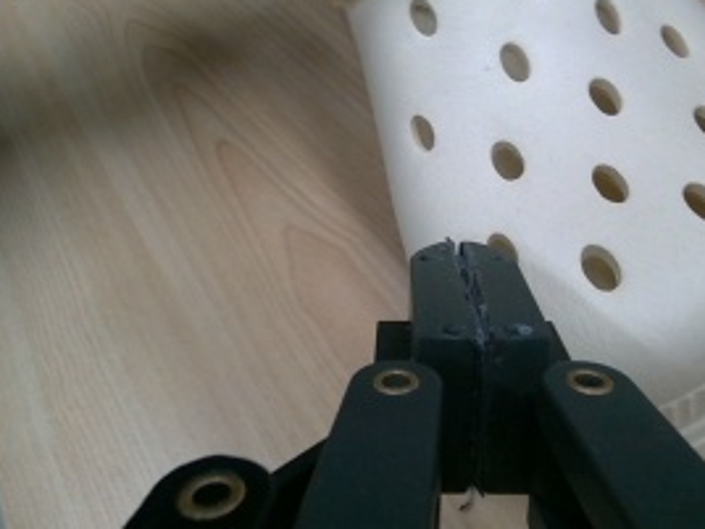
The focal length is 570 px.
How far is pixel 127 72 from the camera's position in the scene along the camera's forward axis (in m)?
0.287

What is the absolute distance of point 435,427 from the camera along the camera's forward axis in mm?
63

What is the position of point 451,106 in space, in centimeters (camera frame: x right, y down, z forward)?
(2.3, -3.6, 13.0)

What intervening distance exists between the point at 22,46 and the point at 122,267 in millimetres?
181

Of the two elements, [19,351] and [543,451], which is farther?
[19,351]

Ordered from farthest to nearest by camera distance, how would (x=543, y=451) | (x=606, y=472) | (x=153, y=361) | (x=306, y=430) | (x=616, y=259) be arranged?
(x=153, y=361) → (x=306, y=430) → (x=616, y=259) → (x=543, y=451) → (x=606, y=472)

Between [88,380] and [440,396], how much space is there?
173 millimetres

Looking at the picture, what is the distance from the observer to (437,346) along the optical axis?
7.8 centimetres

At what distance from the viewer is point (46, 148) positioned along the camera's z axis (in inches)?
10.90

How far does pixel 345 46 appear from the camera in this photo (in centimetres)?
24.8

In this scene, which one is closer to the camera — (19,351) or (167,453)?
(167,453)

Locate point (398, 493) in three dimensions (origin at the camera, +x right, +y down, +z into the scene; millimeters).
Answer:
(5, 22, 54)

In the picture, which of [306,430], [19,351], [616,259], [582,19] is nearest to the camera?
[616,259]

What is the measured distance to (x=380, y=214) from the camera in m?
0.200

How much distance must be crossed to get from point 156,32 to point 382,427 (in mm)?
287

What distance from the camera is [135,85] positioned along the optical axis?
0.280 meters

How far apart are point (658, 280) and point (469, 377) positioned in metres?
0.048

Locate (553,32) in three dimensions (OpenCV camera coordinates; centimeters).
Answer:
(4.7, -5.4, 12.9)

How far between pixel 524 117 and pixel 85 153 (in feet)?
0.698

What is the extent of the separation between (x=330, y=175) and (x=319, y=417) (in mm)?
90

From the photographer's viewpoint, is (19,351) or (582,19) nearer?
(582,19)

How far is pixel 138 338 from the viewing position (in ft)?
0.684

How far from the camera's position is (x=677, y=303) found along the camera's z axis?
98mm
